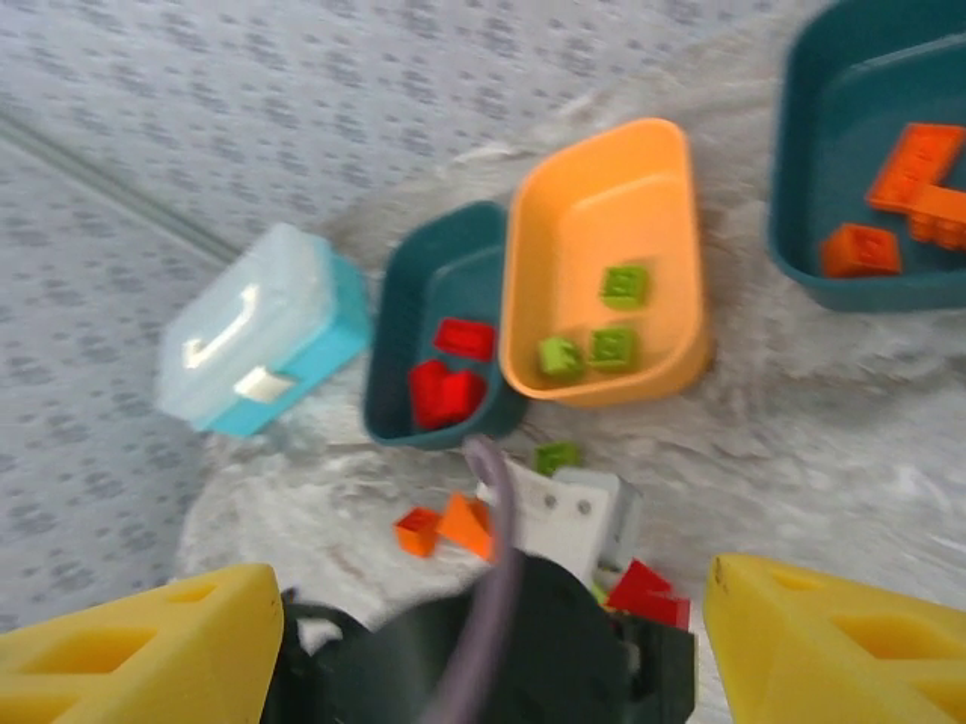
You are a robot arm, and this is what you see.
Operator: left or right: which way must the orange oblong brick at pixel (856, 249) shift to be centred horizontally in the frame? Return JSON.
Robot: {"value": "left"}
Operator: To bring the green brick at pixel (625, 282) to the orange oblong brick at pixel (856, 249), should the robot move it toward the left or the right side of the image? Return JSON.
Robot: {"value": "right"}
